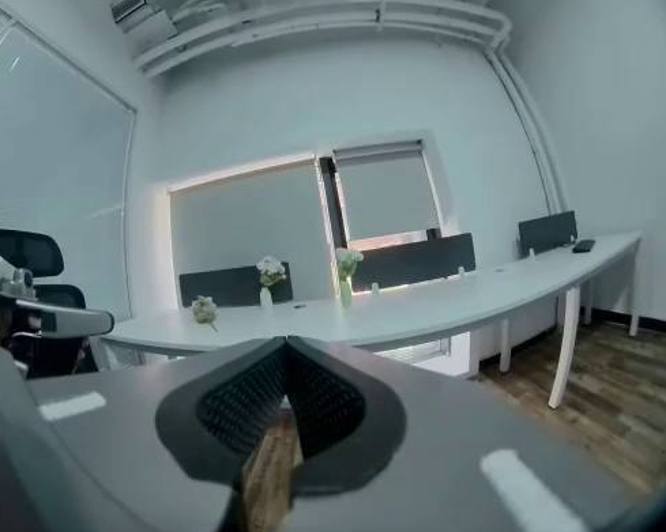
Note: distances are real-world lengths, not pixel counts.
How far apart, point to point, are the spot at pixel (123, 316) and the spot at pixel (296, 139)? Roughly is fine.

Approx. 5 ft

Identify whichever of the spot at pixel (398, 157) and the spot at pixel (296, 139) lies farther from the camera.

The spot at pixel (398, 157)

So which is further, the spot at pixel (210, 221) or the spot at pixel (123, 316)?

The spot at pixel (210, 221)

